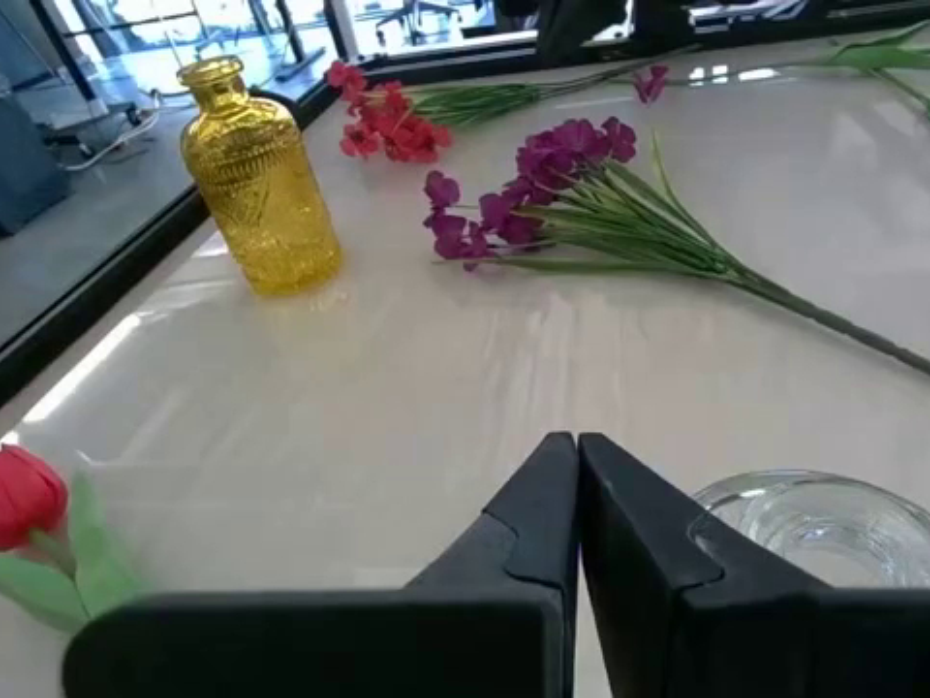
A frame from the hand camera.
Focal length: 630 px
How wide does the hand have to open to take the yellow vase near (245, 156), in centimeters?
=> 6.0
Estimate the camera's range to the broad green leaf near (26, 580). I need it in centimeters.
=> 22.4
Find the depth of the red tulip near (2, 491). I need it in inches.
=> 9.7
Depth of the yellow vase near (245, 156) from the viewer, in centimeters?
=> 33.6
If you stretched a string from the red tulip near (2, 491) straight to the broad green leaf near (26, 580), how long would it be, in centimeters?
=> 4.5
